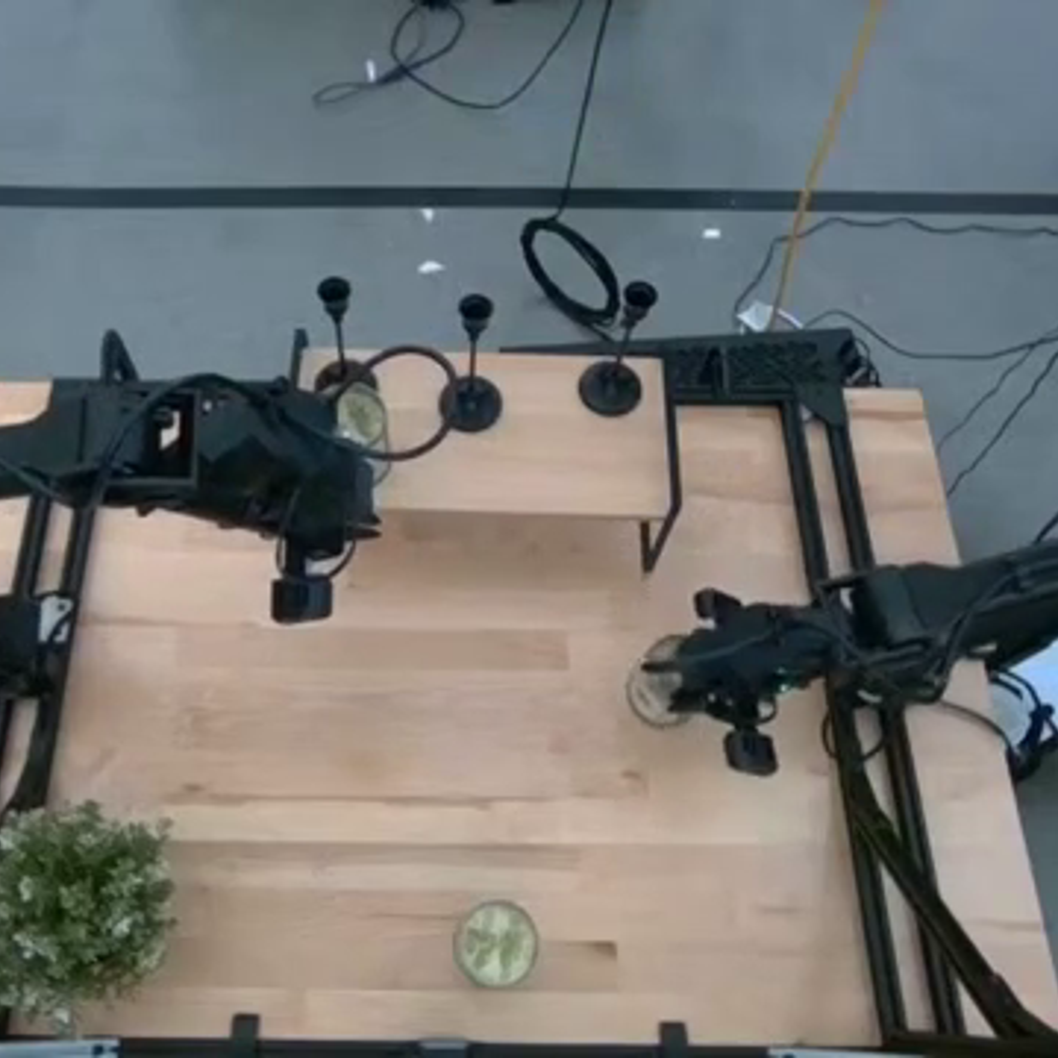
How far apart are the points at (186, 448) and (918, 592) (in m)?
0.582
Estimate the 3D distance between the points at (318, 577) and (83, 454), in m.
0.196
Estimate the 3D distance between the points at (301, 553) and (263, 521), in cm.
4.9
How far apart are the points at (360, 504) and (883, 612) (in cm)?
43.5
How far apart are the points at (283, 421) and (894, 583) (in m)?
0.511
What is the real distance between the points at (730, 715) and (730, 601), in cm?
11.8
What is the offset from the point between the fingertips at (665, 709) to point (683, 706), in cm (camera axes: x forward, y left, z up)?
-3.0, -1.0, 0.9
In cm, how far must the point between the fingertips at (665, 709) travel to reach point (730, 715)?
8.5
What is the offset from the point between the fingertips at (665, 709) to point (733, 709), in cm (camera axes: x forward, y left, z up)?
-8.2, -4.1, 1.6
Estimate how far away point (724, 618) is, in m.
0.901
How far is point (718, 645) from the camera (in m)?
0.834
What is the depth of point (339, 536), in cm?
73.9
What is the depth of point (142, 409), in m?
0.620
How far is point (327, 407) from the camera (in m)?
0.743
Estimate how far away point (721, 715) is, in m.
0.868
